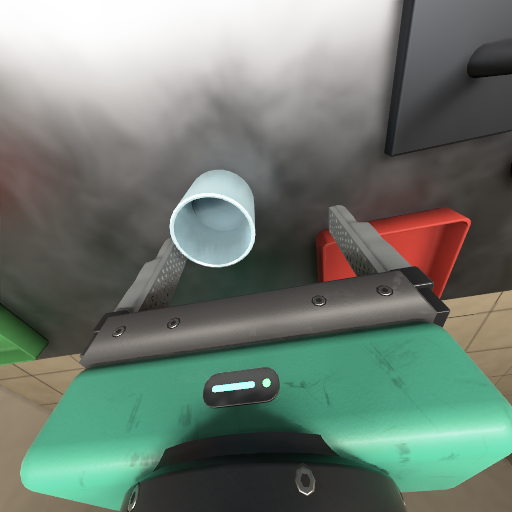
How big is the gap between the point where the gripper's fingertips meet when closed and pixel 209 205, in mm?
52

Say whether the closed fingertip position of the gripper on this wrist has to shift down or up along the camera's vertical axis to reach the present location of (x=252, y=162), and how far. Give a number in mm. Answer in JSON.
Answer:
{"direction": "up", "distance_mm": 56}

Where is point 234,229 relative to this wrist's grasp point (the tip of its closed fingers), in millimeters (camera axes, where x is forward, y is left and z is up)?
(34, 18, 7)

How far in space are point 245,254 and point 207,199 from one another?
0.065 m

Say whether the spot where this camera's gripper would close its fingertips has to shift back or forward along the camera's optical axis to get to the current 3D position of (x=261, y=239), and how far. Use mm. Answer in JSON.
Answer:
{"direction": "forward", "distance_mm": 46}

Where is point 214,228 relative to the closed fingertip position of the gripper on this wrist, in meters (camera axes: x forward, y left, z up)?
(0.036, 0.036, 0.008)

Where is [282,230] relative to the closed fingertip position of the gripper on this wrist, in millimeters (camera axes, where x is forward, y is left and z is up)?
(41, -27, 7)

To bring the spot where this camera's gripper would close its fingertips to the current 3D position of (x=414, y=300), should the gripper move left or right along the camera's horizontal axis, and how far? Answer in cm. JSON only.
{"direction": "right", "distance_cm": 4.8}

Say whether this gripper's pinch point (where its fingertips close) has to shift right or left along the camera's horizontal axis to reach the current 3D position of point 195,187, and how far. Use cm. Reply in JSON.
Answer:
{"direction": "left", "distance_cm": 3.8}

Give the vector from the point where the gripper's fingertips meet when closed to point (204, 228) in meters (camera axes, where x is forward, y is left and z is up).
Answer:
(0.028, 0.044, 0.007)

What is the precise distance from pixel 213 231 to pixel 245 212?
6.9 centimetres

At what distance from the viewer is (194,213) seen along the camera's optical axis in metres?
0.190

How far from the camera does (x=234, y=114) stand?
0.496 feet

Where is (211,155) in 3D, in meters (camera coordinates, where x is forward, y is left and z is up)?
(0.166, 0.034, 0.077)

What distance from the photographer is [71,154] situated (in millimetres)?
163

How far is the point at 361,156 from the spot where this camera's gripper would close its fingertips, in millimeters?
103

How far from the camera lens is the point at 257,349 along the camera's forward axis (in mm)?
61

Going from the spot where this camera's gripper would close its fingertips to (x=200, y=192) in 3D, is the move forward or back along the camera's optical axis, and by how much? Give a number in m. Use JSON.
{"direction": "back", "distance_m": 0.034}

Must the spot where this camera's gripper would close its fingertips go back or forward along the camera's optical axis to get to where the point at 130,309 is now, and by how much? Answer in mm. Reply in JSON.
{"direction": "back", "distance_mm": 59}

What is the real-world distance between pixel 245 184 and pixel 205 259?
6.7cm
